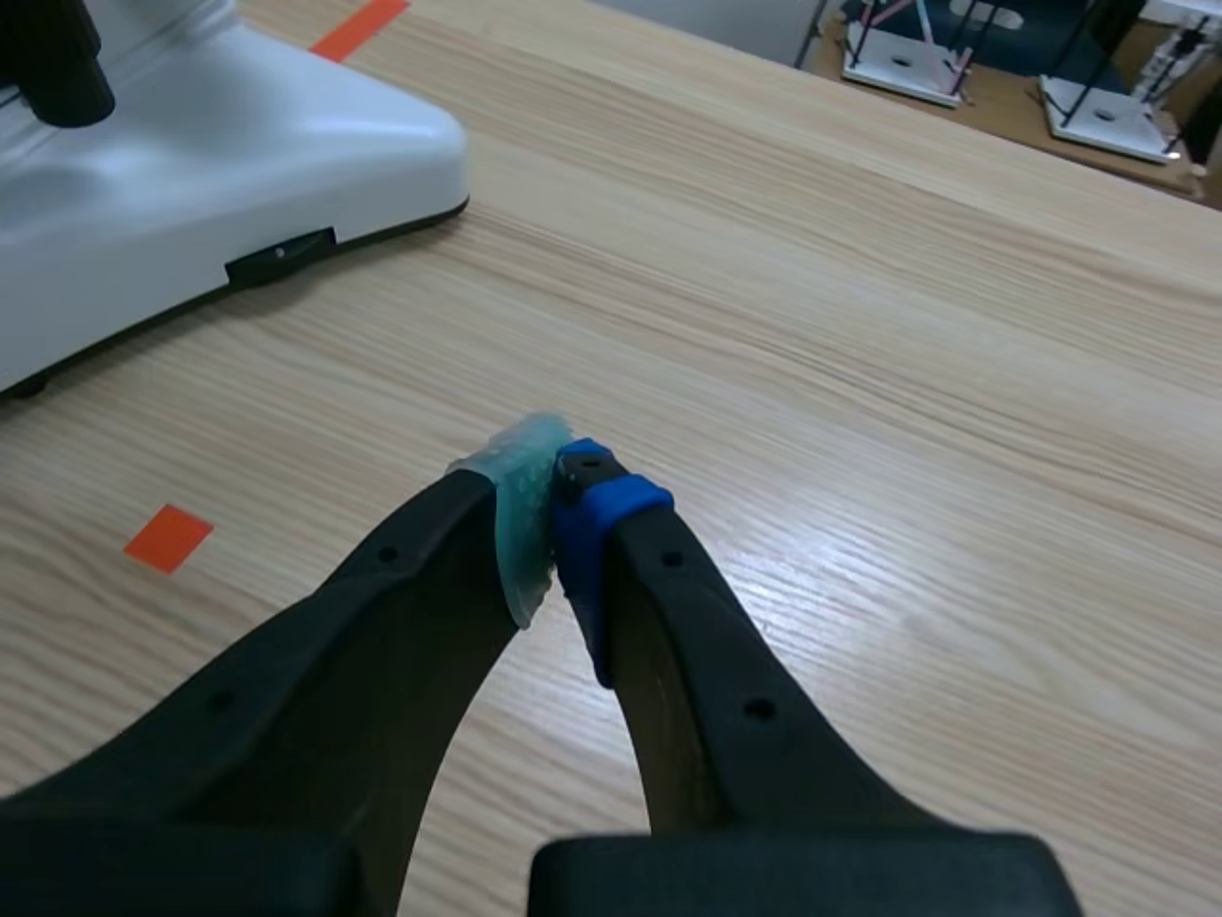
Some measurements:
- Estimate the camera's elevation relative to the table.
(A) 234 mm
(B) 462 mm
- A
